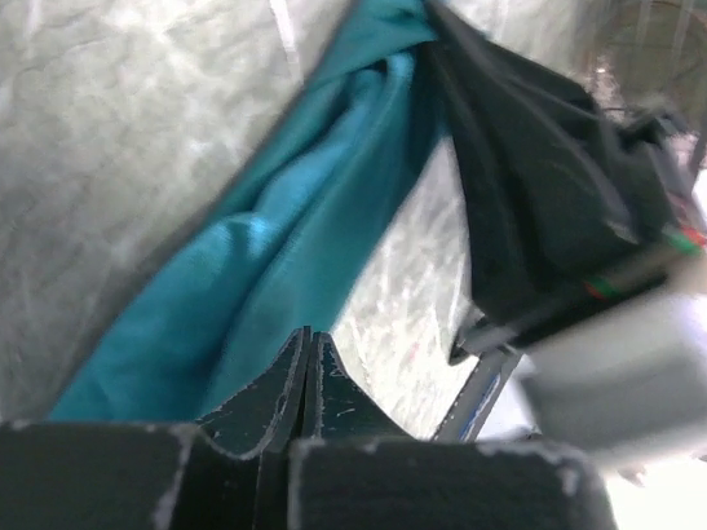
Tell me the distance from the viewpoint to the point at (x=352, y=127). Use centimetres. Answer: About 17.4 centimetres
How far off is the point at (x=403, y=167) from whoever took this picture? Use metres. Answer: About 0.204 metres
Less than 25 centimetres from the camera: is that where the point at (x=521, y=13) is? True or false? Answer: False
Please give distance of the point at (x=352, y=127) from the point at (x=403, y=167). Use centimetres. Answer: About 3.8 centimetres
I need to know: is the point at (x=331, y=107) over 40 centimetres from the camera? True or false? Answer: False
